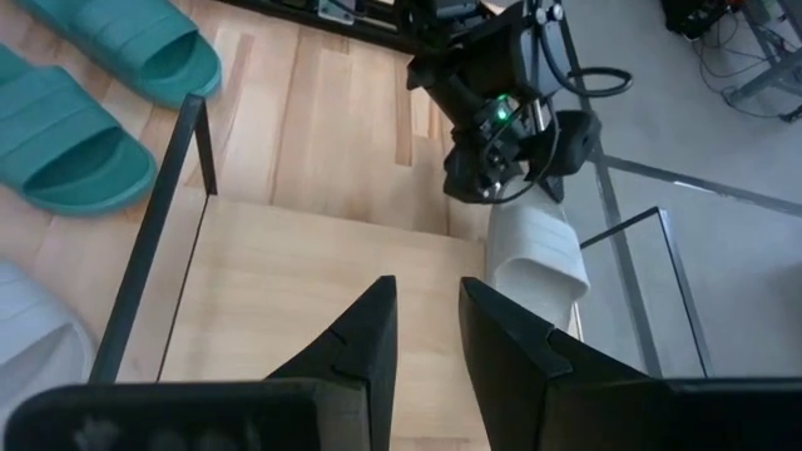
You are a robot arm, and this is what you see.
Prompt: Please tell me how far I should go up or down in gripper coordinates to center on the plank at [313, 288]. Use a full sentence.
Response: The up/down move of the end effector in its own frame that lines it up with the plank at [313, 288] is 0.133 m down.

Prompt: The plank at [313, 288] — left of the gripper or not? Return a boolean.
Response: True

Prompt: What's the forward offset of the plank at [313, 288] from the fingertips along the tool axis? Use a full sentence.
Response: Along where the gripper points, the separation between its tips and the plank at [313, 288] is 0.234 m.

